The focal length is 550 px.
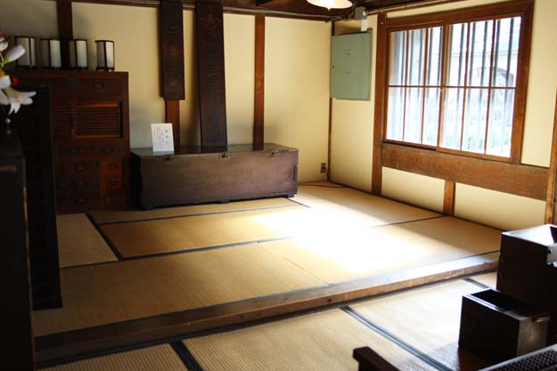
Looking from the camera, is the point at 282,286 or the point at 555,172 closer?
the point at 282,286

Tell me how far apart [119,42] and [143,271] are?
2.93 metres

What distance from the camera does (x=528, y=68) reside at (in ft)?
14.7

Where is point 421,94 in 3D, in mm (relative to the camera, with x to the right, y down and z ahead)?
(1436, -916, 5543)

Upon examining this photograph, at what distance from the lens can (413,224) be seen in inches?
195

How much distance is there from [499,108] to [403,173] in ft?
4.37

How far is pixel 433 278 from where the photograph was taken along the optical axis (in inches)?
144

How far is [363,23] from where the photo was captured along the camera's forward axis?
608cm

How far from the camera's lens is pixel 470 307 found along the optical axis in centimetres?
274

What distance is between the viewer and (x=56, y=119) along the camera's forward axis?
501 centimetres

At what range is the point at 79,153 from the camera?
5152 mm

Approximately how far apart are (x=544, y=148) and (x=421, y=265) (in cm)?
152

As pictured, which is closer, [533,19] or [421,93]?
[533,19]

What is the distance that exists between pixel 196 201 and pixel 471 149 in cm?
270

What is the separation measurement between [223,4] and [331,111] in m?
1.90

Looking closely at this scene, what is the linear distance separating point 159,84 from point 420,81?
2.72 metres

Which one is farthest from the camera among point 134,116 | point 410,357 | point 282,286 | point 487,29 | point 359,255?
point 134,116

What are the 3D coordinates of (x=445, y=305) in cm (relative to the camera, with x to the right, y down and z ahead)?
(101, 73, 332)

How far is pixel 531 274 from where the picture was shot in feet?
9.64

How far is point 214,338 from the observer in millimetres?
2826

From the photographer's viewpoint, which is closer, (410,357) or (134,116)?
(410,357)

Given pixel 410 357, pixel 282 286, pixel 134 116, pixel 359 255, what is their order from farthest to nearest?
pixel 134 116 → pixel 359 255 → pixel 282 286 → pixel 410 357

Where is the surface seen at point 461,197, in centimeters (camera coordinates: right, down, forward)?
(172, 11, 518)
